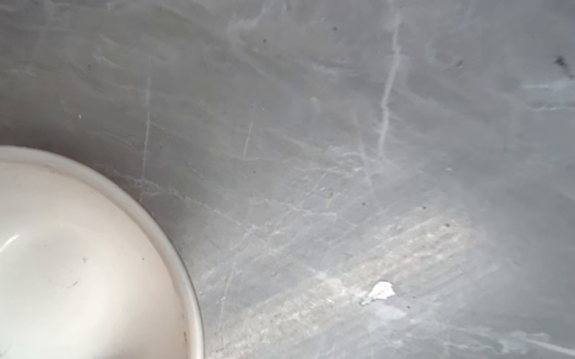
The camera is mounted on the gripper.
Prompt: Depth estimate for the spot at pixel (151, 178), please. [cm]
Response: 18.2

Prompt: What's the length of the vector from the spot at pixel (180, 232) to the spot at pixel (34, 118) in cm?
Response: 7.3

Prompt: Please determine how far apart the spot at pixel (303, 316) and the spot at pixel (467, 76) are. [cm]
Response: 10.9

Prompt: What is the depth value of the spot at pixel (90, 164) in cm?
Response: 17.6

